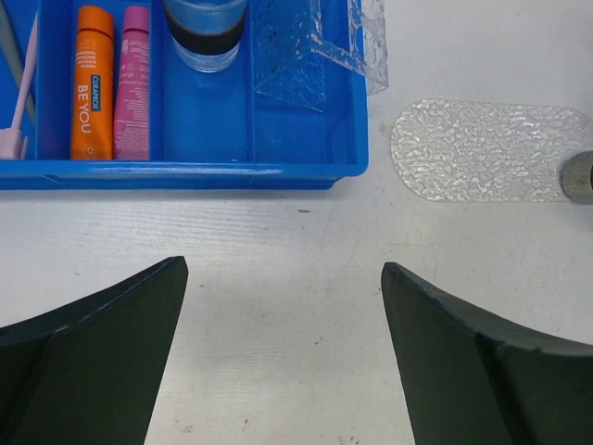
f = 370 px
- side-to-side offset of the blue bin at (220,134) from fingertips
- Left 7 centimetres.
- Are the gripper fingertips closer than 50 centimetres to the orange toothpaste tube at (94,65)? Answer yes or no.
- Yes.
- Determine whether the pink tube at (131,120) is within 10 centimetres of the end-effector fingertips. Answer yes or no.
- No.
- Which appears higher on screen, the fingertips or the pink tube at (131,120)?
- The pink tube at (131,120).
